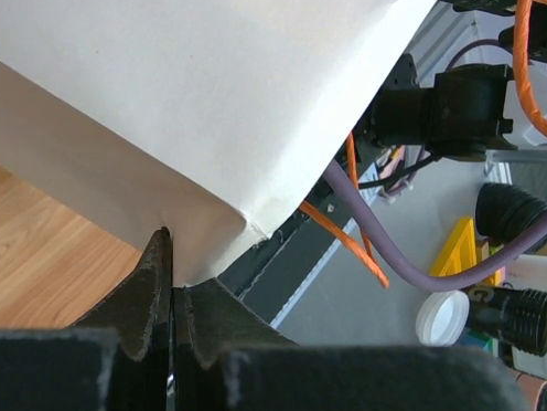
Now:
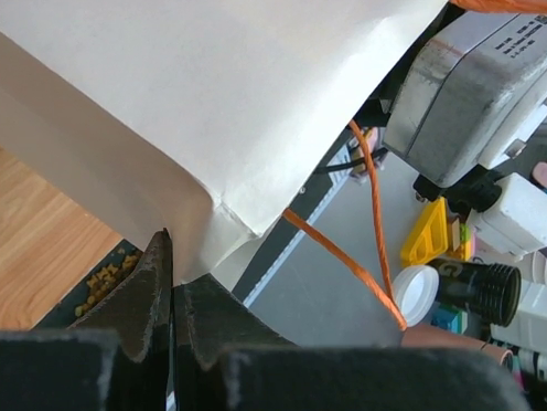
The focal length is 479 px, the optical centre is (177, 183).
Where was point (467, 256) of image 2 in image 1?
[497, 281]
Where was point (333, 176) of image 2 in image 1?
[362, 194]
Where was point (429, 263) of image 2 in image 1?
[460, 289]
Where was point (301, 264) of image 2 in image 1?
[329, 285]
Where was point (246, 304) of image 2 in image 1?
[273, 325]
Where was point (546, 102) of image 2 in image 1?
moved
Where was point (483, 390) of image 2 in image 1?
on the gripper
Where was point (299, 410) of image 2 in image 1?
on the gripper
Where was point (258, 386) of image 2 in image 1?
on the gripper
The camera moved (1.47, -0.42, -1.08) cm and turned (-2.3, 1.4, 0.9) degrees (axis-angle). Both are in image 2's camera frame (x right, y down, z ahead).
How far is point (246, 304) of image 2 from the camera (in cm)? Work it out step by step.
Match in image 1: (273, 325)
Lens distortion: small
Without the rotation = (273, 325) rotated by (2.3, -1.4, -0.9) degrees = (262, 302)
Disparity in x = 262 - 246 = 16 px
Pixels from centre = 262 - 177 = 85 px
Depth = (focal length × move right - pixels from centre × move ahead) / disparity = (479 × 1.47 - 85 × (-1.08)) / 16 = (704.13 - (-91.8)) / 16 = 795.93 / 16 = 49.7 cm
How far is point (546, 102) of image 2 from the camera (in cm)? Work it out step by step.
Match in image 1: it moved, so can't triangulate
Estimated depth ≈ 12.2 cm
